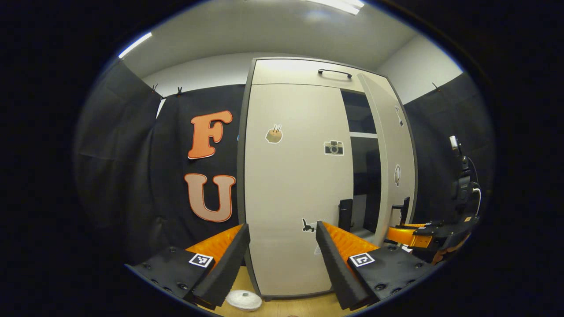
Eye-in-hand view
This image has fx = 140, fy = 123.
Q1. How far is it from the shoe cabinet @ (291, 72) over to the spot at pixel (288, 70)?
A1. 0.7in

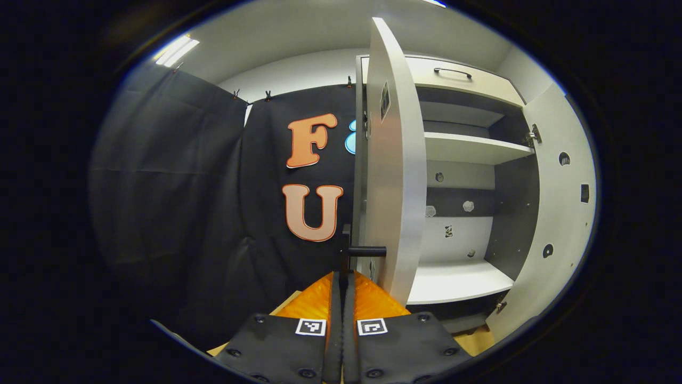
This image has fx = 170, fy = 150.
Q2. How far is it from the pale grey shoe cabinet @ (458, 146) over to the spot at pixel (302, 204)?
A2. 27.6in

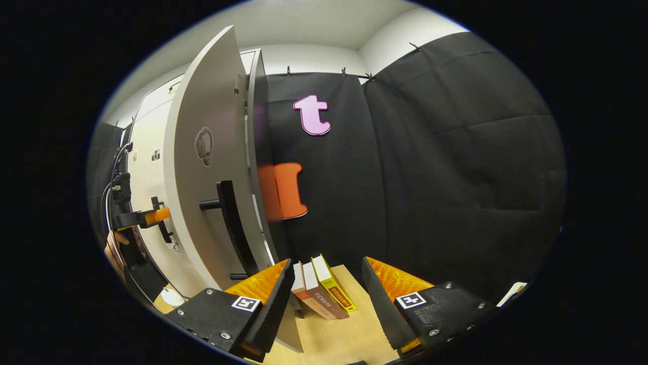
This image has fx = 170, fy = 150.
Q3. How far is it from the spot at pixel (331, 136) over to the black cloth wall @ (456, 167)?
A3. 26.0in

